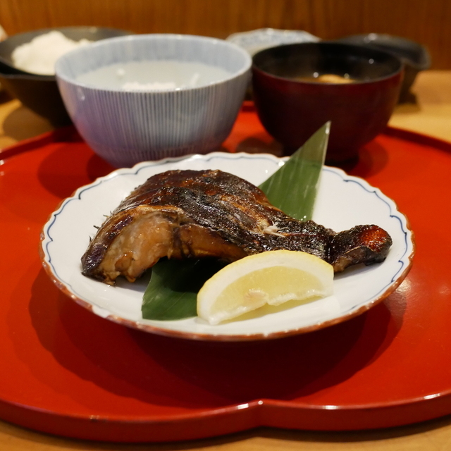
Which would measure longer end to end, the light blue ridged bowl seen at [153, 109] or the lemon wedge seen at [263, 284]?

light blue ridged bowl

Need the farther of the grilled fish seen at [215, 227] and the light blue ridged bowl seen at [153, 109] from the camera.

light blue ridged bowl

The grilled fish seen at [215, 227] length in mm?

138

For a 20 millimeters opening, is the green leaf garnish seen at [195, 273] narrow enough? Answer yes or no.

No

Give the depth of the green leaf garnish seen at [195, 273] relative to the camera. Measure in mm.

374

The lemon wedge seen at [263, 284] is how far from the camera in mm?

342

